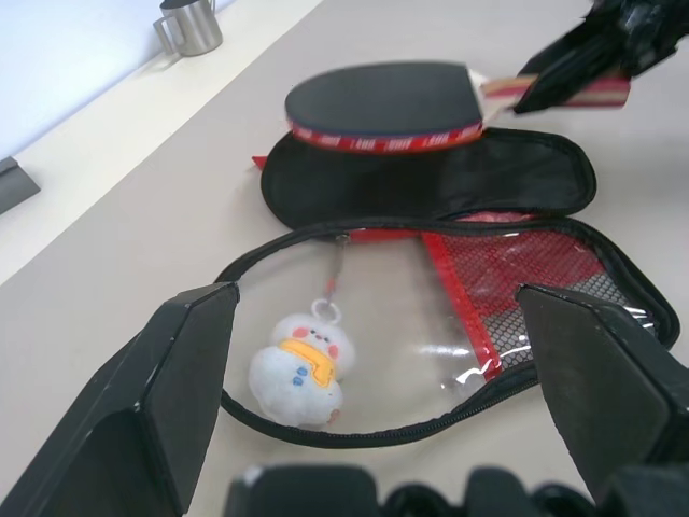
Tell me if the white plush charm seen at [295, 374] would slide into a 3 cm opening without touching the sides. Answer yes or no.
No.
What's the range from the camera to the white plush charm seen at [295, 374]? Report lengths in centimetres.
20 cm.
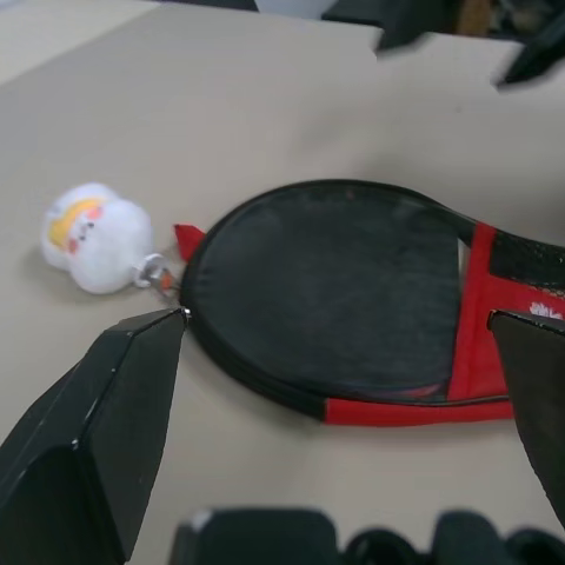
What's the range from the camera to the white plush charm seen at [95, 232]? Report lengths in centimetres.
26 cm.
